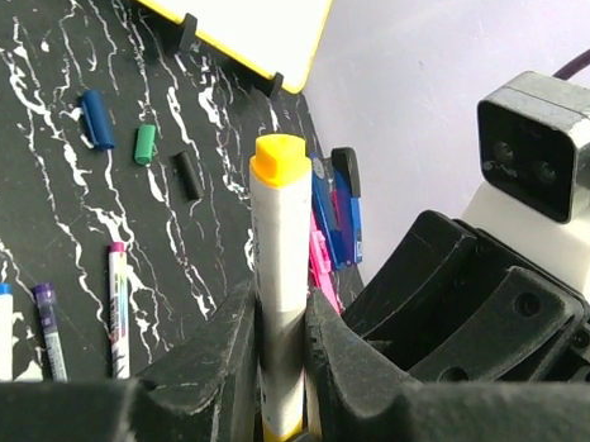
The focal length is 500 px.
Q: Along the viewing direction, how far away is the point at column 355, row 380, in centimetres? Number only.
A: 7.7
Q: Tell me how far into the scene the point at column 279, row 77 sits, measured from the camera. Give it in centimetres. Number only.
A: 54.9
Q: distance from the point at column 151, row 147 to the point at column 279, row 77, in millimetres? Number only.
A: 216
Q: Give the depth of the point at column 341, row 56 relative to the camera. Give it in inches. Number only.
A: 28.0
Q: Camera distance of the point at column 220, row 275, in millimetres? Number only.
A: 428
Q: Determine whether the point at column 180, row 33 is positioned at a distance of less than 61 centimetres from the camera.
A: yes
